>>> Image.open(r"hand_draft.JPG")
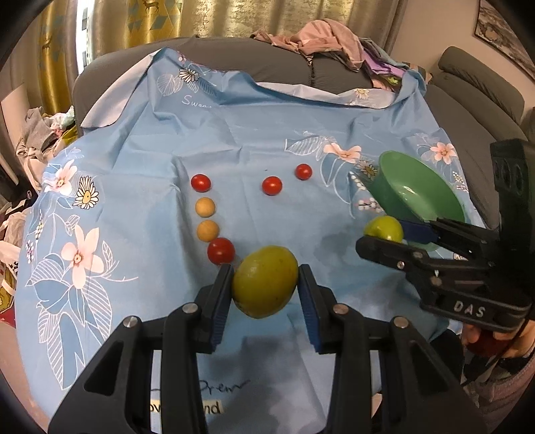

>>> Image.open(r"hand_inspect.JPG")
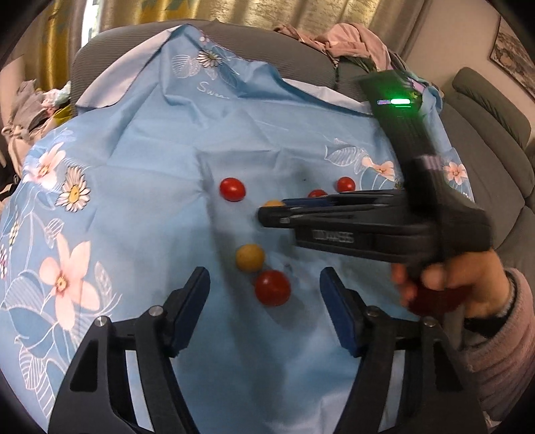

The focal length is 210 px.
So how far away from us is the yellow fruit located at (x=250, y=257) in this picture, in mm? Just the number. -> 172
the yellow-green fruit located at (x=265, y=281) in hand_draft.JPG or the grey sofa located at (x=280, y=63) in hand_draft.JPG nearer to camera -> yellow-green fruit
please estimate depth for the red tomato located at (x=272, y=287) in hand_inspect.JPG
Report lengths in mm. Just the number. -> 156
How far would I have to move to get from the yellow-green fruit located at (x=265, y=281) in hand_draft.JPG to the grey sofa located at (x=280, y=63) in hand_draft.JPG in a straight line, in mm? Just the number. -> 658
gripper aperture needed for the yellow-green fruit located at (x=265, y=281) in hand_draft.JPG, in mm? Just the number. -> 32
